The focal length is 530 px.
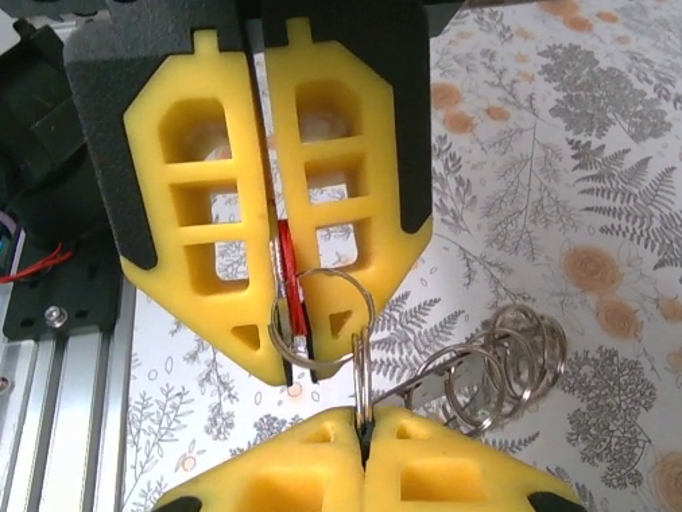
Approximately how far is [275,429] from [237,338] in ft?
0.776

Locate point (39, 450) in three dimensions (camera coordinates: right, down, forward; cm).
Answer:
(-17.6, 11.3, 31.4)

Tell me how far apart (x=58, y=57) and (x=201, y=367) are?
20.4cm

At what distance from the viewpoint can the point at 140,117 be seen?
0.080 m

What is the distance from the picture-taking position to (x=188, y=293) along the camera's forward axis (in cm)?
9.2

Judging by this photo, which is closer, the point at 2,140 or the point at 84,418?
the point at 2,140

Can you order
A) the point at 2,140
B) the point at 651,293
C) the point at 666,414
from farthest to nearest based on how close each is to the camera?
1. the point at 651,293
2. the point at 666,414
3. the point at 2,140

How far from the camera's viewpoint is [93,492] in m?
0.301

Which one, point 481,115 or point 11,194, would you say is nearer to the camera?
point 11,194

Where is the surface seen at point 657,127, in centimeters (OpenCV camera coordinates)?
(28.3, -11.5, 45.5)

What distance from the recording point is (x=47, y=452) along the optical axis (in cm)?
31.4

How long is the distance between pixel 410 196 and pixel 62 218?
0.344 metres

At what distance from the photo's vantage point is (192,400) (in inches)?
12.89

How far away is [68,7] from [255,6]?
0.046 meters

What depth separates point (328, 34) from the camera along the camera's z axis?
7.8cm

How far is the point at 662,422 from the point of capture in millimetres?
307

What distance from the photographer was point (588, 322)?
34.7 centimetres

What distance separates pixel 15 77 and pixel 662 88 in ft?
1.740

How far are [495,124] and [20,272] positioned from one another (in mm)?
395

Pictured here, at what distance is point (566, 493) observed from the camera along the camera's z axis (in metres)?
0.064

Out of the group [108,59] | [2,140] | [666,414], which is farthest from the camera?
[666,414]

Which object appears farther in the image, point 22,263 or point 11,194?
point 22,263

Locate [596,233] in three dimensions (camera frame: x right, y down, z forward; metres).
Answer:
(0.193, -0.017, 0.389)
